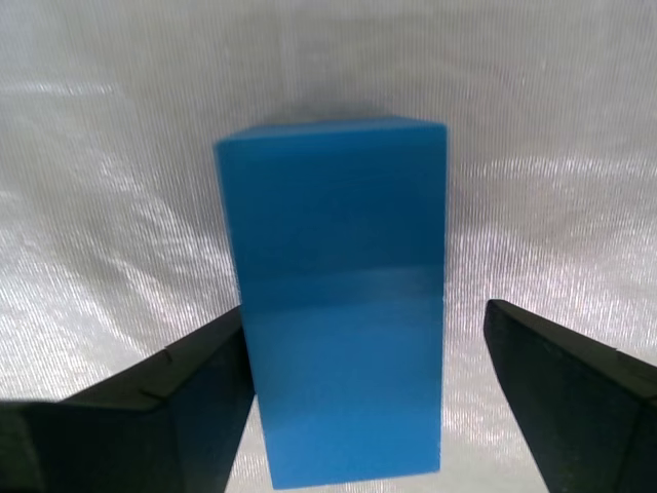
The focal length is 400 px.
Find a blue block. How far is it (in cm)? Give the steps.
Position in the image: (336, 215)
Edges: (241, 311), (442, 291)
Apparent size = sqrt((442 - 241)**2 + (311 - 291)**2) = 202 px
True size ~ 4.1 cm
Depth = focal length * true size / apparent size = 400 * 4.1 / 202 = 8.1 cm
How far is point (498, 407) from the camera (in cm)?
14.4
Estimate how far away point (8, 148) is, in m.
0.11
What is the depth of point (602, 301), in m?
0.13
